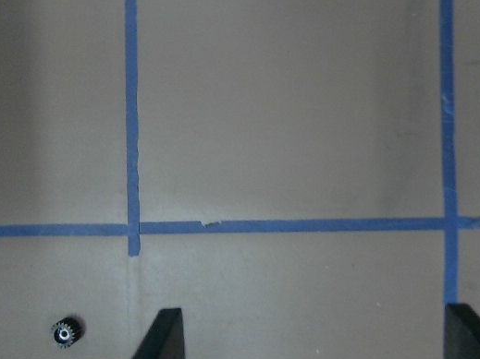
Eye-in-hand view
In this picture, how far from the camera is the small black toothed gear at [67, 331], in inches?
13.6
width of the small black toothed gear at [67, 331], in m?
0.025
